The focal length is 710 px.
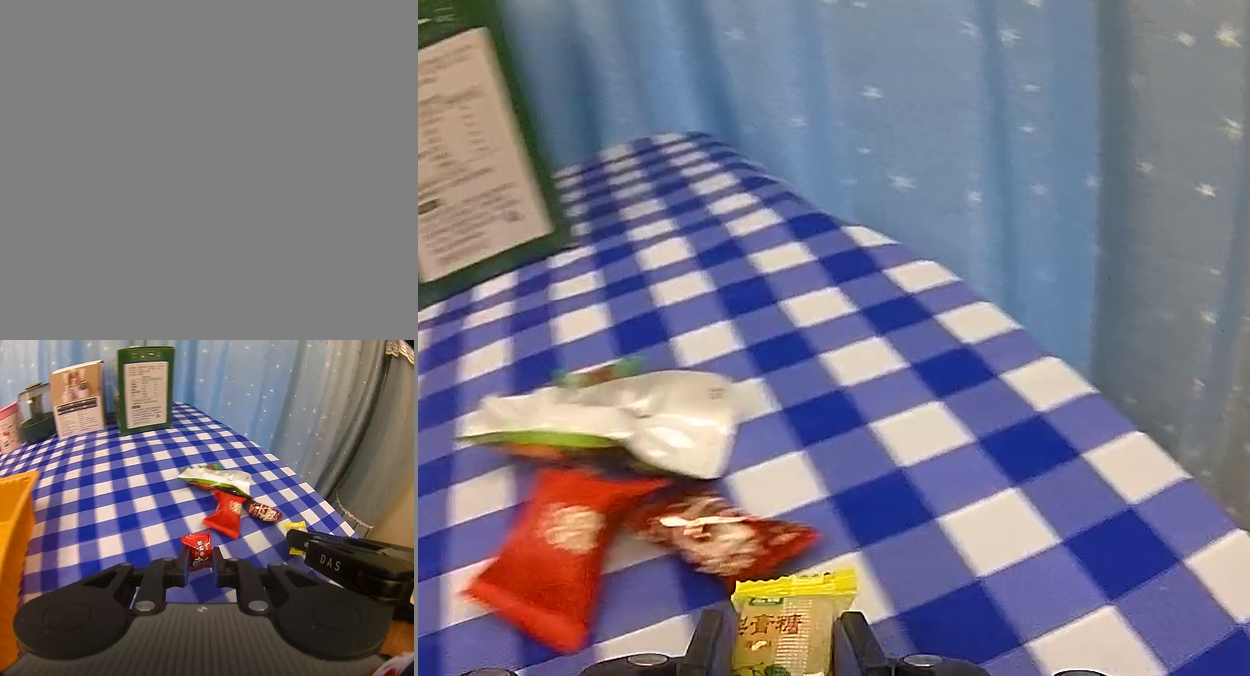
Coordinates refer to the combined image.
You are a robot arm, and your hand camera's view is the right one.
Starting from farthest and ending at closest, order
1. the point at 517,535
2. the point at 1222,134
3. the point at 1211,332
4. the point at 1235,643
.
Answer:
the point at 1211,332 > the point at 1222,134 > the point at 517,535 > the point at 1235,643

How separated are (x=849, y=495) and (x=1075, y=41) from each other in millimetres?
746

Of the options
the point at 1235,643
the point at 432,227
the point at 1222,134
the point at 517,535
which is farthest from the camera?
the point at 1222,134

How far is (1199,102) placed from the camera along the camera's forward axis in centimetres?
76.5

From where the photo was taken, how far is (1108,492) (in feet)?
0.731

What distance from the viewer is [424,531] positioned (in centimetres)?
25.2

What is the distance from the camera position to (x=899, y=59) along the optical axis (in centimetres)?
76.2

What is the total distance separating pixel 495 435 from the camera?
0.866 feet

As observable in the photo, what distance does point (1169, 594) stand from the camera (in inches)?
7.26

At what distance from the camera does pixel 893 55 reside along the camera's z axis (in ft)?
2.488

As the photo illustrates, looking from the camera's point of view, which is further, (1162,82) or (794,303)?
(1162,82)

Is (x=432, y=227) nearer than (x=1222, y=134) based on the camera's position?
Yes

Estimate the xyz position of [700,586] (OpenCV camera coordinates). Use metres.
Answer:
(-0.042, 0.077, 0.214)

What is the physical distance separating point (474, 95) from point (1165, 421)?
1005mm

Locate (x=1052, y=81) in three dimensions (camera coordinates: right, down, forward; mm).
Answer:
(265, -317, 813)

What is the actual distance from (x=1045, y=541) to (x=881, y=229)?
0.687m

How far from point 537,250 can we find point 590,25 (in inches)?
12.91

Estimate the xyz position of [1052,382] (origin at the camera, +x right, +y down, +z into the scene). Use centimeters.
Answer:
(8.7, 1.5, 27.7)

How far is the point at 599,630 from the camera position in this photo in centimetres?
20.2

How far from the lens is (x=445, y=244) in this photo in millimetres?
437

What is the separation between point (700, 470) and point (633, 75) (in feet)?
1.946

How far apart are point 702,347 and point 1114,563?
0.212 m

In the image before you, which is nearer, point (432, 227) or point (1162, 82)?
point (432, 227)
